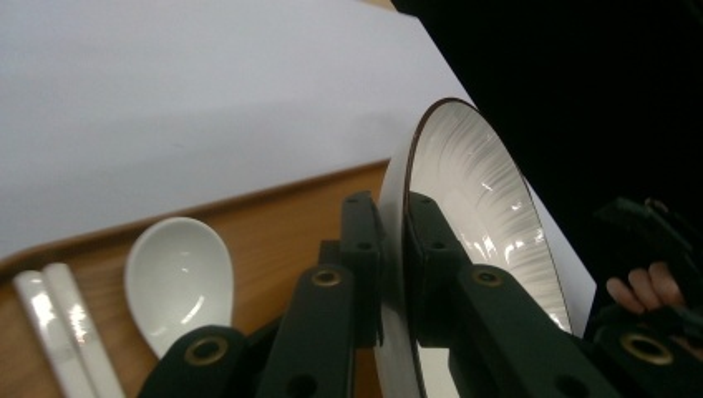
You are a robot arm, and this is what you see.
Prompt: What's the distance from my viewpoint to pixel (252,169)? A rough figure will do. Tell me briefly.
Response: The distance between the lens and pixel (252,169) is 23 centimetres.

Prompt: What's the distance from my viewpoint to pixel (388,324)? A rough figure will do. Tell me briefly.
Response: The distance between the lens and pixel (388,324) is 9 centimetres.

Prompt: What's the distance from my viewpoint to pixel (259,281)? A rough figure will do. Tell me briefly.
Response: The distance between the lens and pixel (259,281) is 19 centimetres.

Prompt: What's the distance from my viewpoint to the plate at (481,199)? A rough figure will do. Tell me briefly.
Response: The distance between the lens and the plate at (481,199) is 21 centimetres.

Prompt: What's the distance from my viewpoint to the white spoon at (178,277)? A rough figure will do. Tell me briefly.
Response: The distance between the lens and the white spoon at (178,277) is 15 centimetres.

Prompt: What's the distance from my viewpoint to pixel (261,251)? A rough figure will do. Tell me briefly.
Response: The distance between the lens and pixel (261,251) is 20 centimetres.

